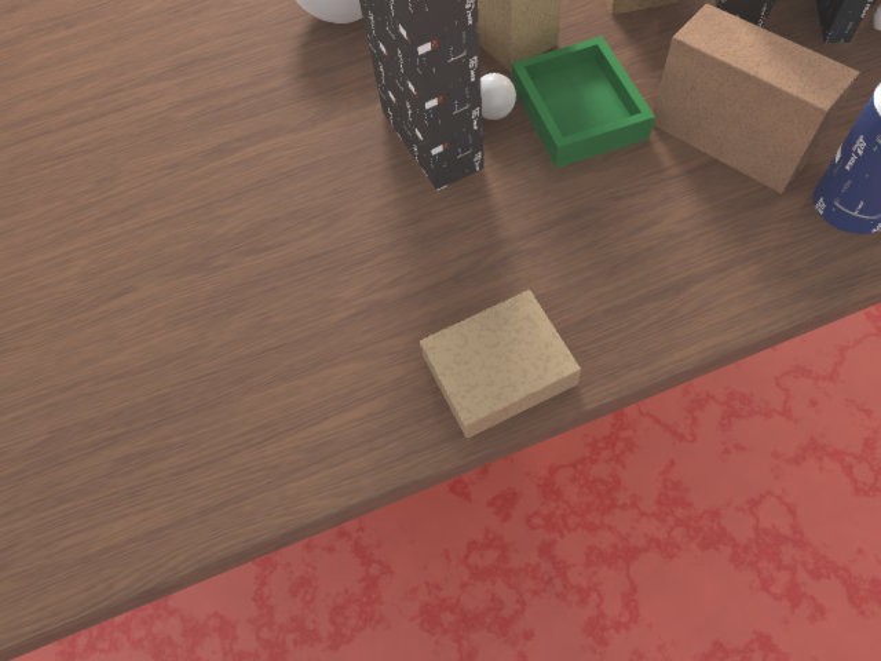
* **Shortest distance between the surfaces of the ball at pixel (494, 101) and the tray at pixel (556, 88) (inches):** 0.3
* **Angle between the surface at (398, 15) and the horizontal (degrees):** 90
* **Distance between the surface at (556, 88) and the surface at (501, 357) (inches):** 12.0
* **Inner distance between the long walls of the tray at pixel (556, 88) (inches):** 3.0
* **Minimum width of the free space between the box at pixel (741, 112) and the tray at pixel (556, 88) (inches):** 0.3
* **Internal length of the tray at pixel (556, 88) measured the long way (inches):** 3.8
